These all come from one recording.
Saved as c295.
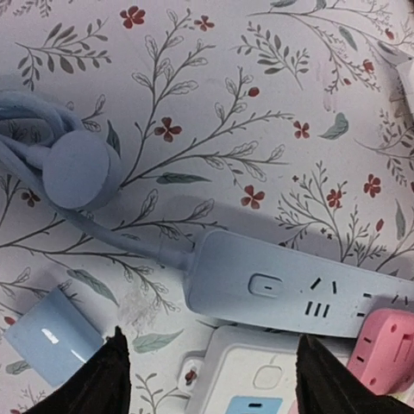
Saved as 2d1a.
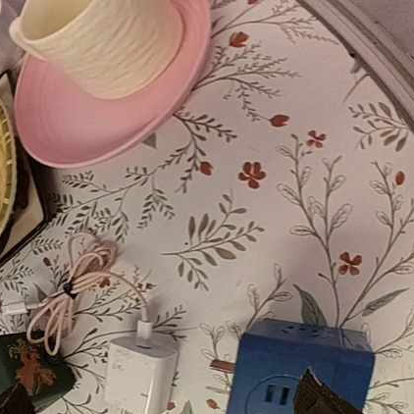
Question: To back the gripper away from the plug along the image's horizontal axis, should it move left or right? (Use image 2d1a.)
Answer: Right.

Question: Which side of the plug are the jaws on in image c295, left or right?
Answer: Left.

